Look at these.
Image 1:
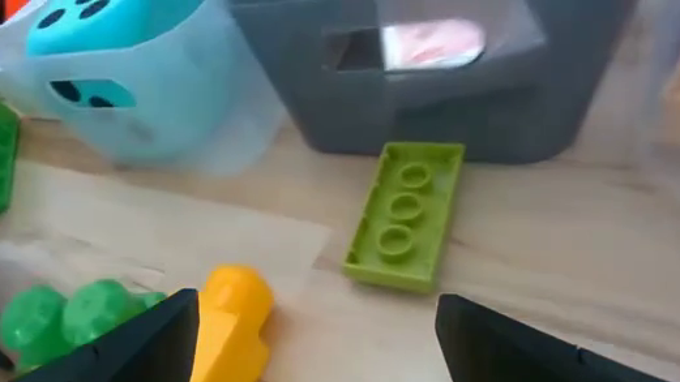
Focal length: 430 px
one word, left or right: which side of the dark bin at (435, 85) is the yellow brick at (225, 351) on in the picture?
left
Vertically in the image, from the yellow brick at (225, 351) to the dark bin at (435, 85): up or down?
up
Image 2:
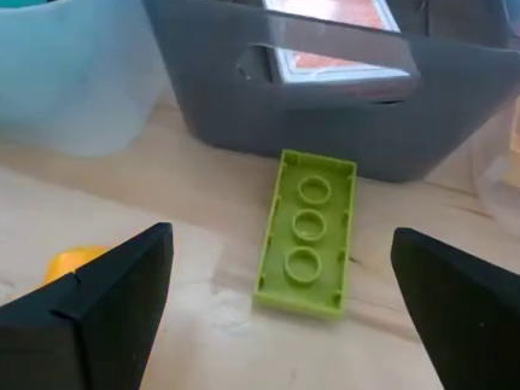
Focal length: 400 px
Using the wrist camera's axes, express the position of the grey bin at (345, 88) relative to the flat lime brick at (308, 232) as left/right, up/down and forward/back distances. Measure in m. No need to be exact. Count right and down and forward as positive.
+0.01, -0.05, -0.02
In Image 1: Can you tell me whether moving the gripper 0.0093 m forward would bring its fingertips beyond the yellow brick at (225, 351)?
No.
